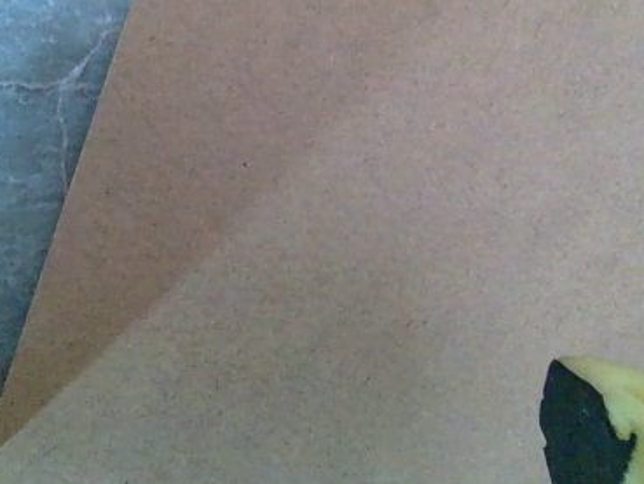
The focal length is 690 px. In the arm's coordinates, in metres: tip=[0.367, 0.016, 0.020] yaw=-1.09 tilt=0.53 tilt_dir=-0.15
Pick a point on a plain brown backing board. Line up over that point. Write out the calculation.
Plain brown backing board: pixel (473, 91)
Spot straight below the gripper: (256, 366)
Gap right in the image ≈ 0.037 m
Gap up in the image ≈ 0.041 m
Image right, in the arm's axes = (cos(yaw), sin(yaw)) = (cos(-1.09), sin(-1.09)) = (0.462, -0.887)
Image up, in the arm's axes = (-sin(yaw), cos(yaw)) = (0.887, 0.462)
Move = gap right * image right + gap up * image up = 0.037 * (0.462, -0.887) + 0.041 * (0.887, 0.462) = (0.053, -0.014) m
Target = tip + move = (0.367, 0.016) + (0.053, -0.014) = (0.420, 0.002) m
Length of the move = sqrt(0.053^2 + (-0.014)^2) = 0.055 m
Lined up before moving (within 0.02 m)? 0.055 >= 0.02, so no
